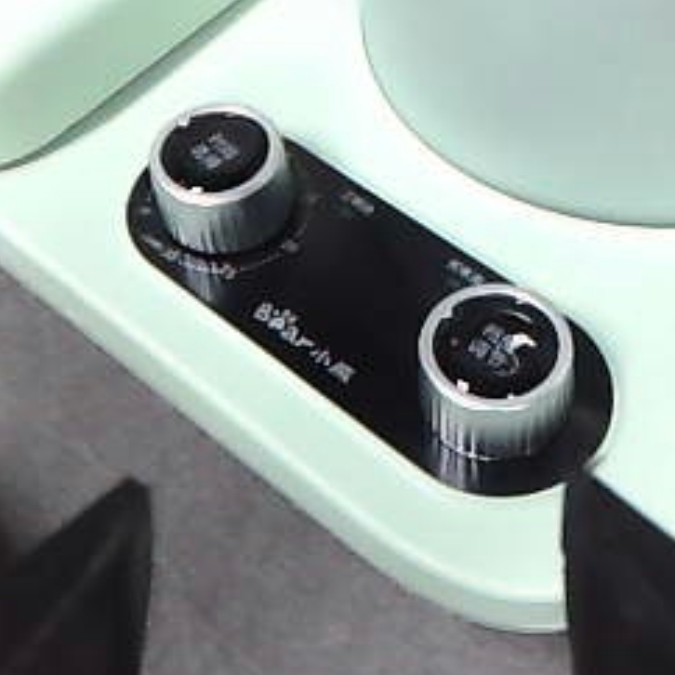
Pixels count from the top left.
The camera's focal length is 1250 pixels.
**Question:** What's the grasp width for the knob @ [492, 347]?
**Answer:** roughly 3.2cm

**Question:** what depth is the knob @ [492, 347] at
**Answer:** Somewhere near 26.7cm.

